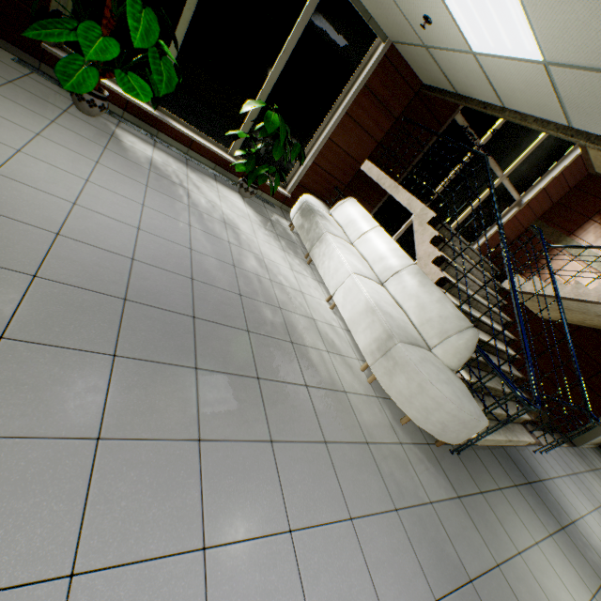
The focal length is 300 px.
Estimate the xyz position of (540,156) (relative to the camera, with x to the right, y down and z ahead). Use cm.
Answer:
(605, -364, 758)

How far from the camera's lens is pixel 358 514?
201 centimetres

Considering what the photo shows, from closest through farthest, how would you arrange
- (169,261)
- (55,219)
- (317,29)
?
(55,219) → (169,261) → (317,29)

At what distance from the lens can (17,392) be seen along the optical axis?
4.50 feet

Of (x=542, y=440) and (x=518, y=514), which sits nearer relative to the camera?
(x=518, y=514)

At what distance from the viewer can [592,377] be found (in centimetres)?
702

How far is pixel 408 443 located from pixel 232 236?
312cm

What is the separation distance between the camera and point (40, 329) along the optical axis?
1632 mm

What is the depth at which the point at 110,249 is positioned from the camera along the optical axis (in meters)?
2.39

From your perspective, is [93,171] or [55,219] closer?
[55,219]

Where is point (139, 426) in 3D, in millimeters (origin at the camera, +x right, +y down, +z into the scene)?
(-845, 663, 1577)

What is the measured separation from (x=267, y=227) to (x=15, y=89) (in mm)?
3257

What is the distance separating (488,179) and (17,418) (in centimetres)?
518

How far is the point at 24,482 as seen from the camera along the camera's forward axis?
3.87 feet

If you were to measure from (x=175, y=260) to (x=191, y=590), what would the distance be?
2.32m

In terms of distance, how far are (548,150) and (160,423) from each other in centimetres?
1016

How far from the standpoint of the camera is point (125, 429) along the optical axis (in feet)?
5.01

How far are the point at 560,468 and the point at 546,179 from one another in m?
7.03

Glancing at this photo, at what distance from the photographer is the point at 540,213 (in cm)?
875

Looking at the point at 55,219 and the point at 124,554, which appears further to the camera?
the point at 55,219

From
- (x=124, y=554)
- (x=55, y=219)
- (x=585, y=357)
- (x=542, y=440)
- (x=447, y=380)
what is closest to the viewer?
(x=124, y=554)

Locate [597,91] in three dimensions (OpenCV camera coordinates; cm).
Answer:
(264, -186, 267)

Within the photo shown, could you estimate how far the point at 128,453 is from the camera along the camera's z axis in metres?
1.46
